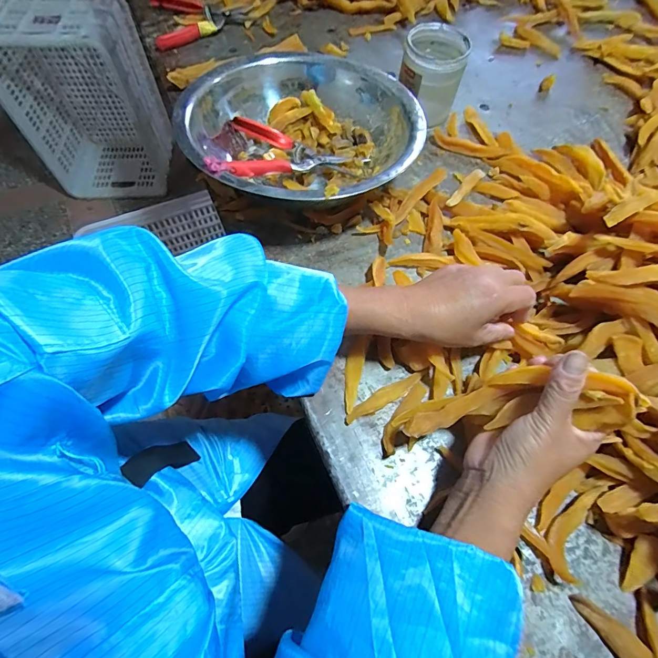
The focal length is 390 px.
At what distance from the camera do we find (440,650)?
0.749ft

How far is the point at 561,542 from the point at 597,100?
0.643m

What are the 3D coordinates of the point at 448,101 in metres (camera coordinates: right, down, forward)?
(0.170, -0.323, 0.546)

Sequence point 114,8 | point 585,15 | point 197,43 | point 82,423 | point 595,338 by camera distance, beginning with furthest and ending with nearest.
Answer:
point 114,8 → point 585,15 → point 197,43 → point 595,338 → point 82,423

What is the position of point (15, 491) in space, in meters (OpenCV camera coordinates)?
(-0.139, 0.072, 0.171)

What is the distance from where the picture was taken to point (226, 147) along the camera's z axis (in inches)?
19.55

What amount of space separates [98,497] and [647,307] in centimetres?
44.1

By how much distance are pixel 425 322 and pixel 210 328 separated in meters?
0.174

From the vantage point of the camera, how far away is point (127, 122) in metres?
1.499

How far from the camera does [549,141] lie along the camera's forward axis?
558 mm

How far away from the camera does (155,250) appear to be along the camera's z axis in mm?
280

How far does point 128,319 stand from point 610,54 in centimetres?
83.7

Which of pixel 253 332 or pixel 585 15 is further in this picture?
pixel 585 15

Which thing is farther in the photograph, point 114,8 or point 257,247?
point 114,8

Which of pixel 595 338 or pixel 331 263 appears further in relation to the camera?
pixel 331 263

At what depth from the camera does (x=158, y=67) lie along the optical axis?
1.933 ft

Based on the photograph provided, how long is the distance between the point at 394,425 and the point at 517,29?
0.736 meters

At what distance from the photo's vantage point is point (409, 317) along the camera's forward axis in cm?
32.4

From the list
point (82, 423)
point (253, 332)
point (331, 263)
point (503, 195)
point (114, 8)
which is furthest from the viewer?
point (114, 8)

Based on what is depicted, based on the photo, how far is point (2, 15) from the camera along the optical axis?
3.357 ft

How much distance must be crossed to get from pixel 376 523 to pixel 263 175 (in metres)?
0.376

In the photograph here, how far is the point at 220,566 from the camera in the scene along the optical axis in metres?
0.361

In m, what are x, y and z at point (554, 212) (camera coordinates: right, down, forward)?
(0.275, -0.142, 0.469)
